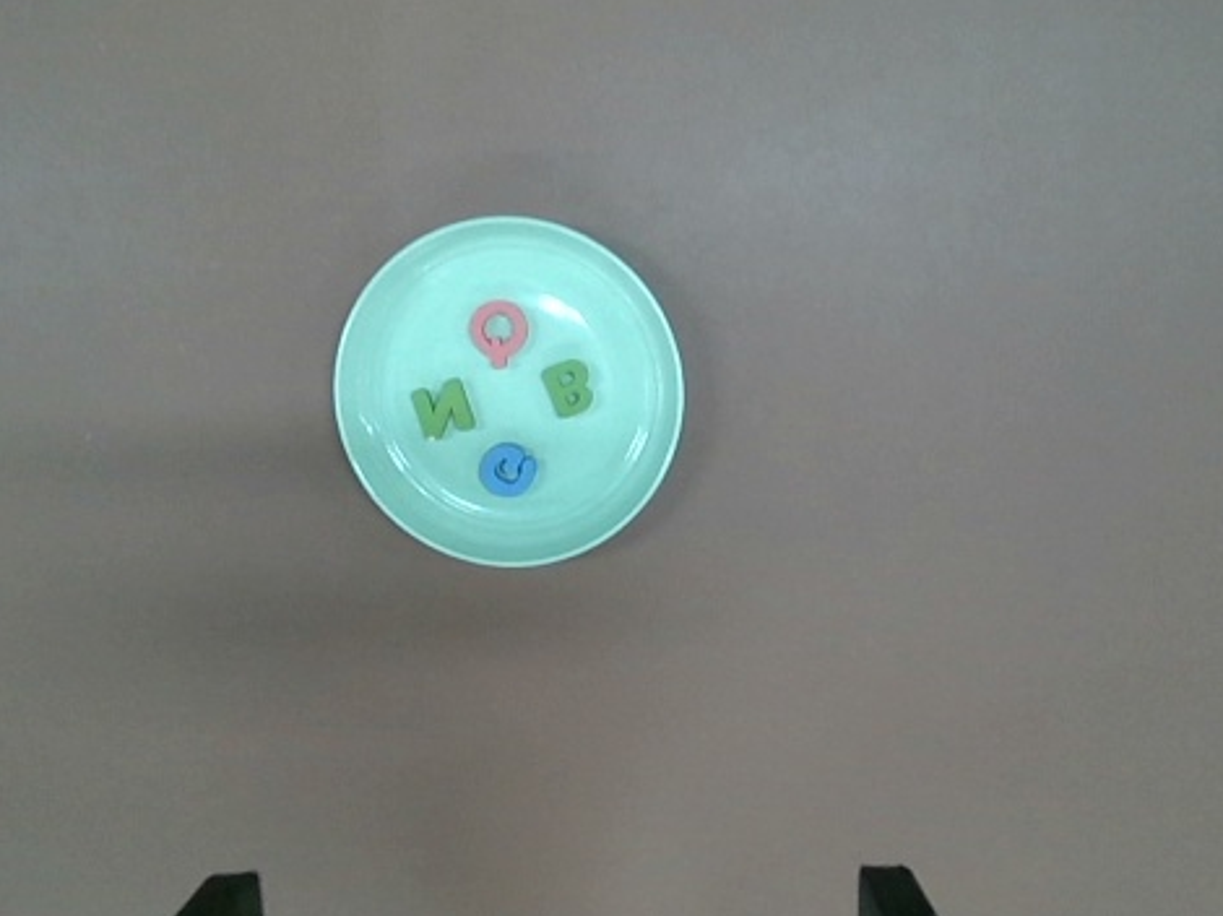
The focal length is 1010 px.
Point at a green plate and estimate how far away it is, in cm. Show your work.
Position in the image: (508, 386)
Endpoints: (466, 221), (551, 560)
Apparent size = sqrt((551 - 466)^2 + (560 - 221)^2) = 349 px
True size: about 19.7 cm
Depth = focal length * true size / apparent size = 1010 * 19.7 / 349 = 57.0 cm
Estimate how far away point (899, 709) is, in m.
0.635
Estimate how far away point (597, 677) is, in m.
0.633
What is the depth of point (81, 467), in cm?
60.9
